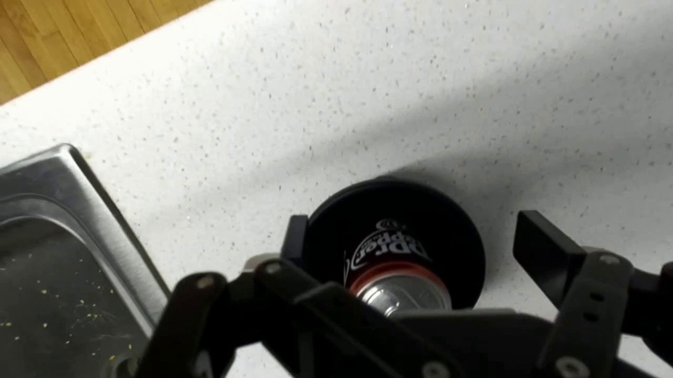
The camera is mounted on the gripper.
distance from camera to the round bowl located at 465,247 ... 0.238 metres
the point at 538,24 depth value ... 0.250 metres
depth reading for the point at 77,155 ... 0.293 metres
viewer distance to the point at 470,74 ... 0.261 metres
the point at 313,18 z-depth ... 0.253 metres
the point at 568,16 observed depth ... 0.248 metres
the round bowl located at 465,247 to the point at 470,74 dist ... 0.116 metres
